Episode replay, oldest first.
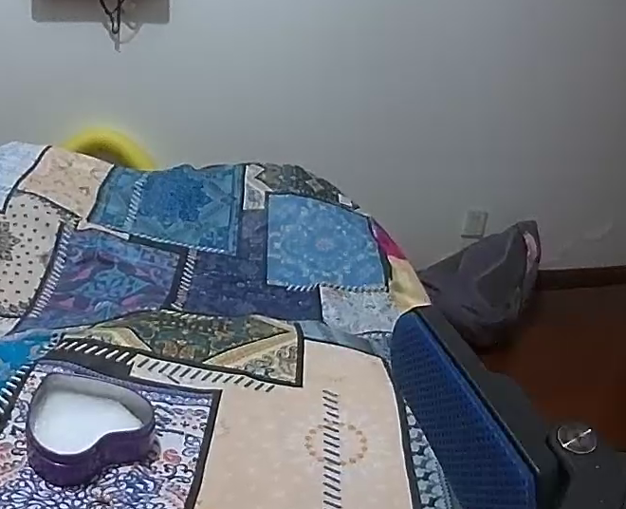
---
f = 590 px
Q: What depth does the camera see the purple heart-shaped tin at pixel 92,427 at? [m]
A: 0.42 meters
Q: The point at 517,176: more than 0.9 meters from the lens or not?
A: yes
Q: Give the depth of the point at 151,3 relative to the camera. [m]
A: 1.52 meters
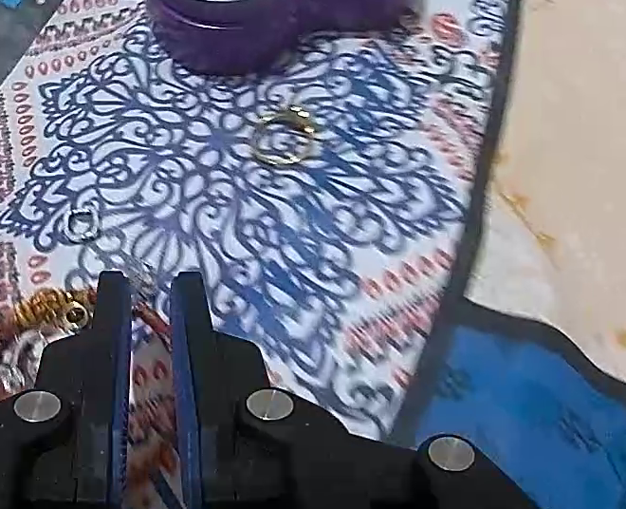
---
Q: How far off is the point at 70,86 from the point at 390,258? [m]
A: 0.12 meters
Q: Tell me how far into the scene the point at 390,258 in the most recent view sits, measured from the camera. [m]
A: 0.15 meters
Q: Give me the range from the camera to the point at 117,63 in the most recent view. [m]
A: 0.18 meters
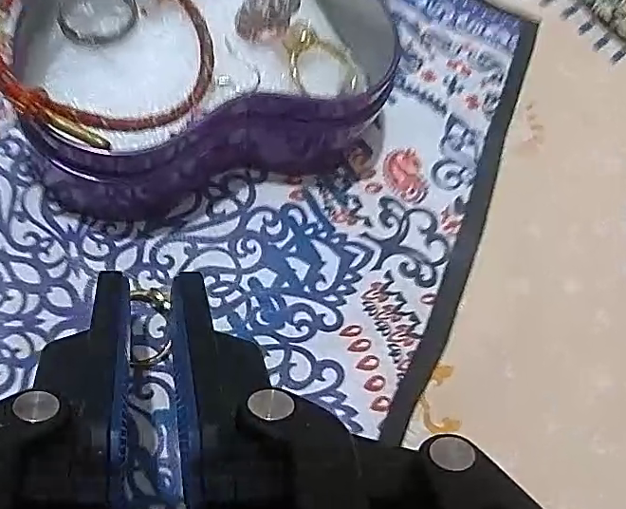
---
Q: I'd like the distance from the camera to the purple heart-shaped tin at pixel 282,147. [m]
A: 0.15 meters
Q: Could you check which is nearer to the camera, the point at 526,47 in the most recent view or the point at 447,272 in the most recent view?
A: the point at 447,272 in the most recent view
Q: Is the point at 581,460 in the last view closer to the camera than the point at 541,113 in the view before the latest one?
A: yes
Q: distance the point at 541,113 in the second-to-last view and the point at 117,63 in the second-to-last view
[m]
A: 0.15 meters
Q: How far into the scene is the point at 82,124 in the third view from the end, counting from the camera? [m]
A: 1.63 meters
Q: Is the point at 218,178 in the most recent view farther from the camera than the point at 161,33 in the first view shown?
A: no
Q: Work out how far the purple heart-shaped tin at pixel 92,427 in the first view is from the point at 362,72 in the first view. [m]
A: 1.48 meters
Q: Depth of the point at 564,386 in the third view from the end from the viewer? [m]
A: 1.62 meters
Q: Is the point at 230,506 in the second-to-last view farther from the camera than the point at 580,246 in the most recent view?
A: no
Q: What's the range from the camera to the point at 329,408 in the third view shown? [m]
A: 0.13 meters
